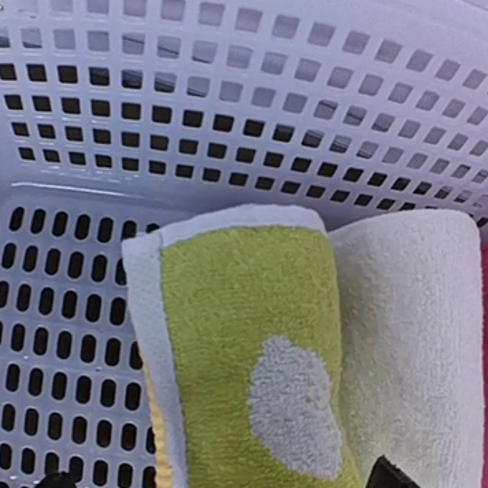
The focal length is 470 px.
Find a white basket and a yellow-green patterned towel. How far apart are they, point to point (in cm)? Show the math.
White basket: at (14, 102), depth ≈ 14.2 cm
Yellow-green patterned towel: at (233, 298), depth ≈ 12.4 cm
Difference across the image ≈ 9.7 cm
Depth difference = 14.2 - 12.4 = 1.8 cm
Straight-line distance = sqrt(difference across the image^2 + depth difference^2) = sqrt(9.7^2 + 1.8^2) = 9.9 cm
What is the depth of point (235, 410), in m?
0.115
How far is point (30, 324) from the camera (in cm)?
16.8
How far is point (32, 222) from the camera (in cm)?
17.8
